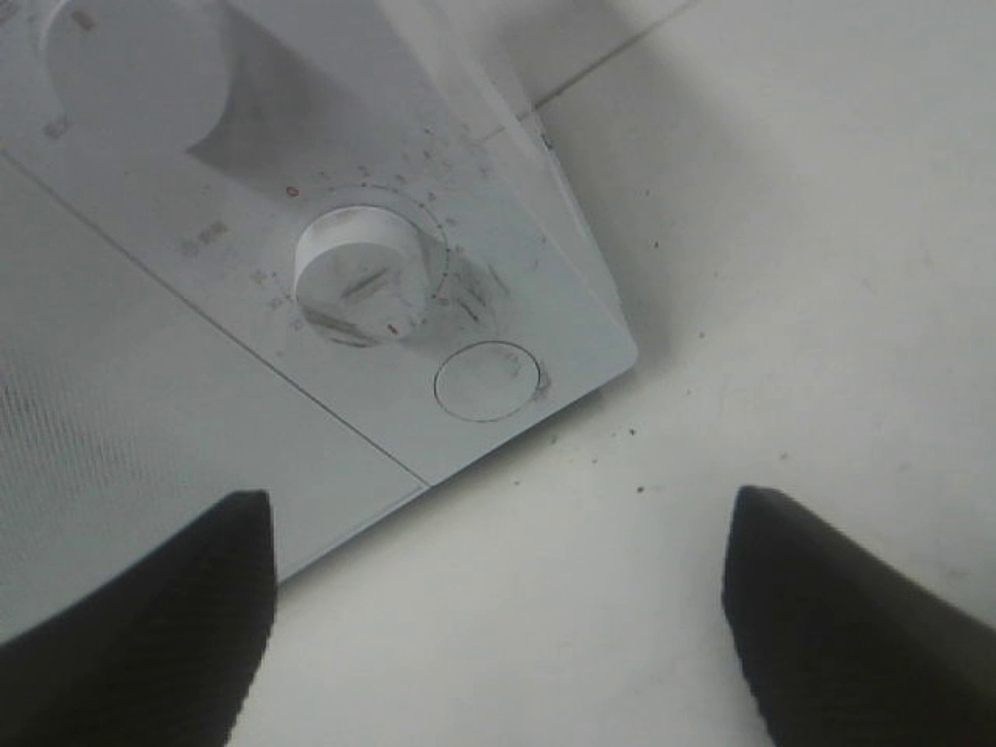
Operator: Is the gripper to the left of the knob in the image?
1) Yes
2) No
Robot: 2) No
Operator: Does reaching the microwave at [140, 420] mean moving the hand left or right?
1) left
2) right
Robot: 1) left
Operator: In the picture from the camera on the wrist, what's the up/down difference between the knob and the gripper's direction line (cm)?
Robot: Up by 1.5 cm
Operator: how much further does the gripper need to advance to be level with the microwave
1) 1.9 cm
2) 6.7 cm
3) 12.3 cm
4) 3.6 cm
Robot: 3) 12.3 cm
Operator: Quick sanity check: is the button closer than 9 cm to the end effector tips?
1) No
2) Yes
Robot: 1) No
